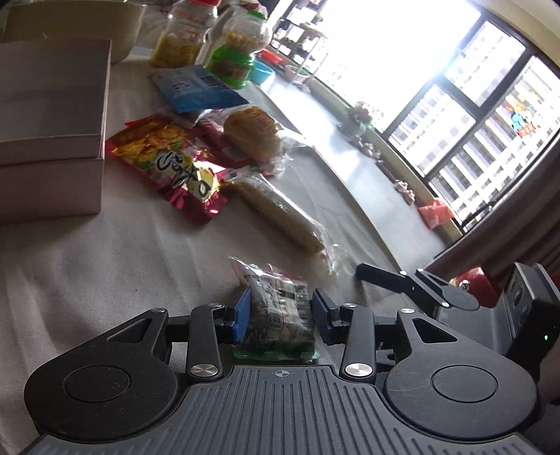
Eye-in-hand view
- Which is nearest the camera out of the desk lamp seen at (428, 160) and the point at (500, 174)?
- I don't see a desk lamp.
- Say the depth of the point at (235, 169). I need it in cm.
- 25 centimetres
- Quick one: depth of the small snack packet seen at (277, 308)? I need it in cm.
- 14 centimetres
